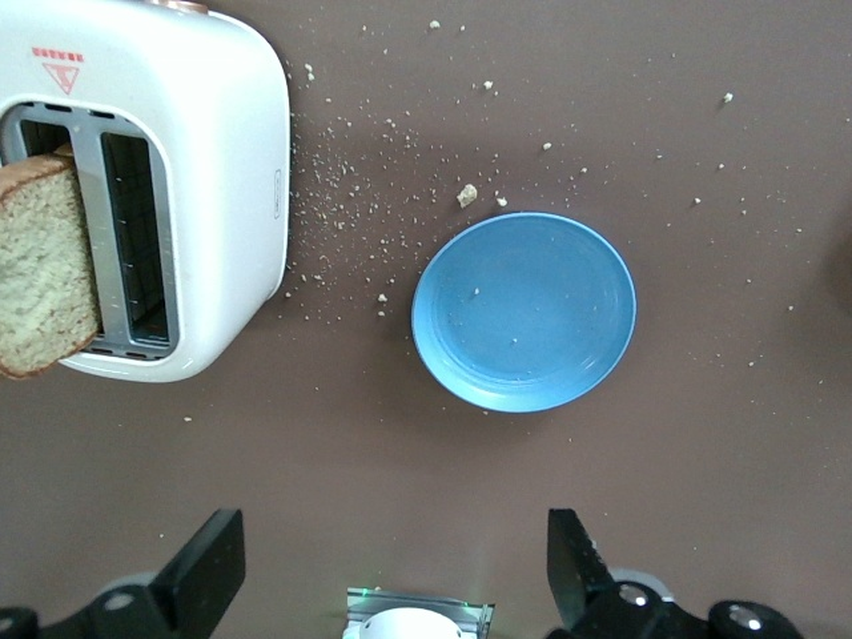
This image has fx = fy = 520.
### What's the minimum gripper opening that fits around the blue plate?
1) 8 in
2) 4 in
1

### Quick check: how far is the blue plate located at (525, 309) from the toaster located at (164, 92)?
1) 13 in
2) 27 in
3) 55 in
1

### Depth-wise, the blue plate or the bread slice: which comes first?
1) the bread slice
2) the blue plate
1

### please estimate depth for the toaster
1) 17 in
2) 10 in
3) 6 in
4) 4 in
2

